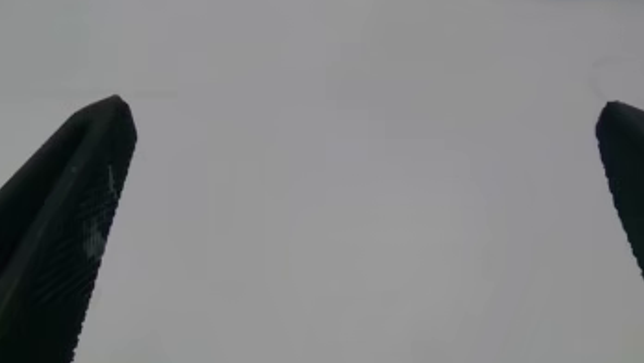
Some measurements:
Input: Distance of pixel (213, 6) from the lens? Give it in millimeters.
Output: 411 mm
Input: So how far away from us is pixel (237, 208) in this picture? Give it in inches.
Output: 11.3 in
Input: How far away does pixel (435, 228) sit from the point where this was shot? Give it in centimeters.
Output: 28.7 cm
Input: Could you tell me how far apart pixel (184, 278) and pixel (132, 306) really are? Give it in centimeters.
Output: 2.4 cm
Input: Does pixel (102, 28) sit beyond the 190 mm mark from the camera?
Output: Yep
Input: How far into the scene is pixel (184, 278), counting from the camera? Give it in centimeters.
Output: 25.9 cm
